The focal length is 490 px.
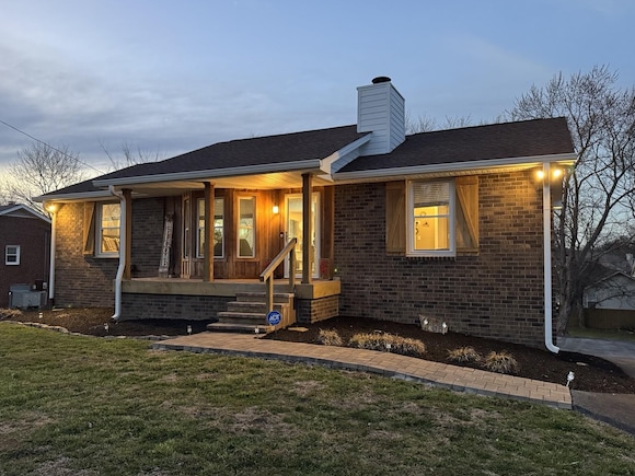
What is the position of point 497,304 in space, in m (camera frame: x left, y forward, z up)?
(-3.21, 8.76, -1.19)

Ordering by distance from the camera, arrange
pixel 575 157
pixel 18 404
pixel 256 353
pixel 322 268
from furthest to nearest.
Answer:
pixel 322 268 → pixel 575 157 → pixel 256 353 → pixel 18 404

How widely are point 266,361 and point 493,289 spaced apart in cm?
460

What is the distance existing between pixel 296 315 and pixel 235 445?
5.33 metres

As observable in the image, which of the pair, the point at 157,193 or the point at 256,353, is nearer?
the point at 256,353

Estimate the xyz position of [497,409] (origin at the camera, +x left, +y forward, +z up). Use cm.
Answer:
(-173, 472, -165)

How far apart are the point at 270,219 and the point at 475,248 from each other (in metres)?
4.58

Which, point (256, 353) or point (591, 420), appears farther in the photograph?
point (256, 353)

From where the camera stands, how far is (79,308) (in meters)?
13.0

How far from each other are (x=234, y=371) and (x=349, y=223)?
4.94 metres

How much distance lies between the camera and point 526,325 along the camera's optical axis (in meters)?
8.55

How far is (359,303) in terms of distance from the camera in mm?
9852

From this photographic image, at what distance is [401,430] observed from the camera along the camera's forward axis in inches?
161

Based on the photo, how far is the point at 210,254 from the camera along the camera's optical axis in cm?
1001

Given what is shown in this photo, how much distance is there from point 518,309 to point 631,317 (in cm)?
2425

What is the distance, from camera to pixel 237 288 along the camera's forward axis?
936 centimetres

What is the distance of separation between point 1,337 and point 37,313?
4.02 metres

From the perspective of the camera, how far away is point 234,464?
3.36 meters

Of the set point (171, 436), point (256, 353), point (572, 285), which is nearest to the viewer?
point (171, 436)

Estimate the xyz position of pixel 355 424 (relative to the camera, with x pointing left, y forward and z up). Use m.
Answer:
(-0.32, 4.20, -1.60)

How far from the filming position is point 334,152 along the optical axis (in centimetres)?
938

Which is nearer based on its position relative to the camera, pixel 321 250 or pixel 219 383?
pixel 219 383

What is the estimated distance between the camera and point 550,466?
3472 millimetres
